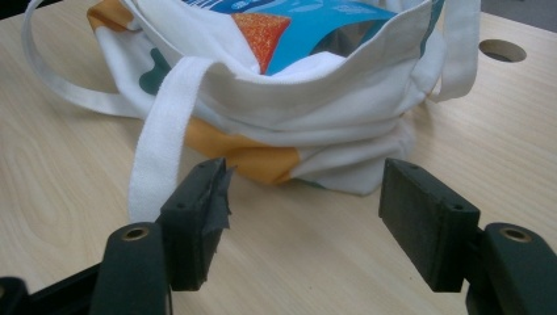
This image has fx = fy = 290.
straight-line distance point (37, 271) to point (245, 290) (cm) = 14
relative depth point (176, 46) wrt point (438, 202) (cm) = 11
closer to viewer point (452, 284) vs point (334, 101) = point (452, 284)
farther item, point (515, 76) vs point (245, 290) = point (515, 76)
point (37, 271) range from camera (cm) = 19
